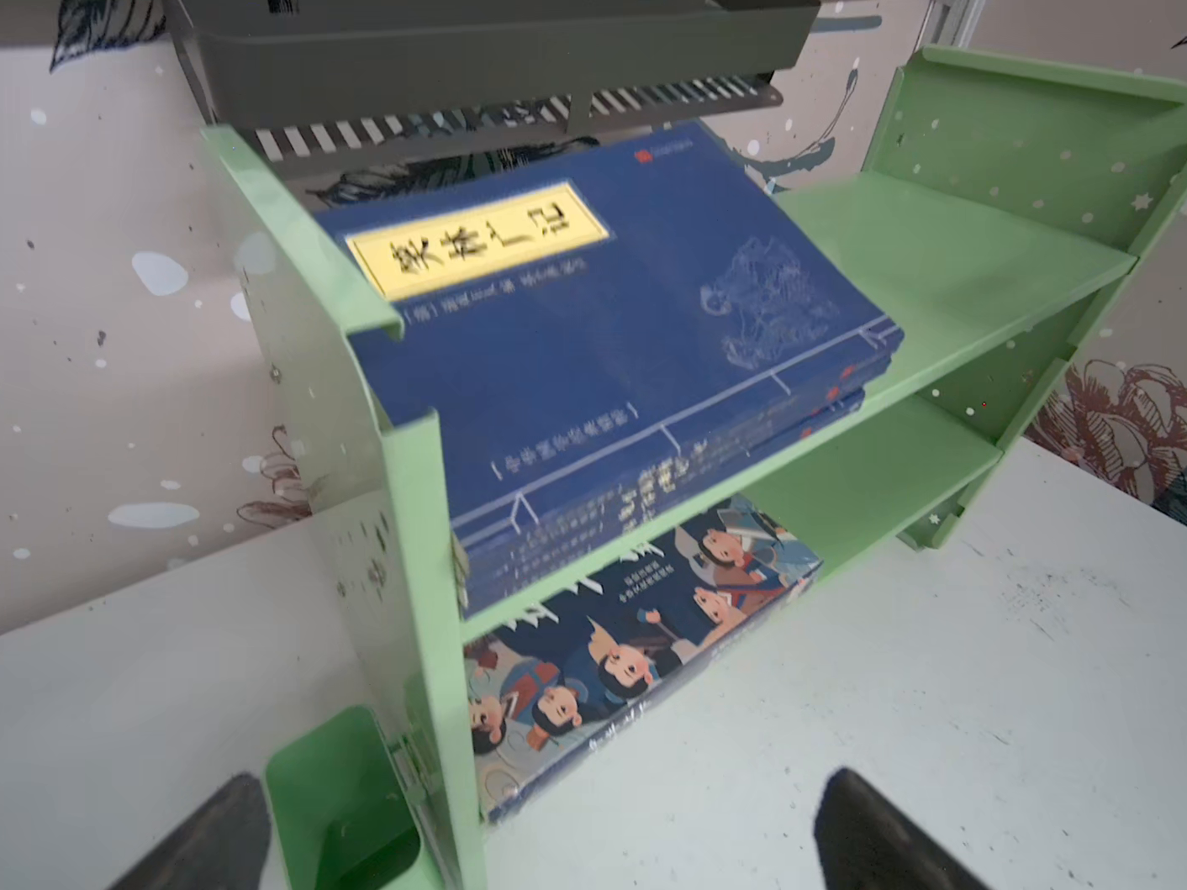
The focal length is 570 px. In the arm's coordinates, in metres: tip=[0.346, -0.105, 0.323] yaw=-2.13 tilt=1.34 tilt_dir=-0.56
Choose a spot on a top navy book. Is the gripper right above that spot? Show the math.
Top navy book: at (612, 296)
Spot straight below the gripper: below the picture
Error right in the picture ≈ 0.028 m
Error up in the picture ≈ 0.146 m
Picture right, in the arm's axes = (cos(yaw), sin(yaw)) = (cos(-2.13), sin(-2.13)) = (-0.531, -0.848)
Picture up, in the arm's axes = (-sin(yaw), cos(yaw)) = (0.848, -0.531)
Move = error right × picture right + error up × picture up = 0.028 × (-0.531, -0.848) + 0.146 × (0.848, -0.531) = (0.109, -0.101) m
Goal = tip + move = (0.346, -0.105) + (0.109, -0.101) = (0.455, -0.206) m
Length of the move = √(0.109² + (-0.101)²) = 0.149 m
Lined up (within 0.02 m)? 0.149 ≥ 0.02, so no
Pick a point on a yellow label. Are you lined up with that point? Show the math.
Yellow label: at (416, 257)
Spot straight below the gripper: below the picture
Error right in the picture ≈ -0.039 m
Error up in the picture ≈ 0.149 m
Picture right, in the arm's axes = (cos(yaw), sin(yaw)) = (cos(-2.13), sin(-2.13)) = (-0.531, -0.848)
Picture up, in the arm's axes = (-sin(yaw), cos(yaw)) = (0.848, -0.531)
Move = error right × picture right + error up × picture up = -0.039 × (-0.531, -0.848) + 0.149 × (0.848, -0.531) = (0.147, -0.046) m
Goal = tip + move = (0.346, -0.105) + (0.147, -0.046) = (0.493, -0.151) m
Length of the move = √(0.147² + (-0.046)²) = 0.154 m
Lined up (within 0.02 m)? 0.154 ≥ 0.02, so no
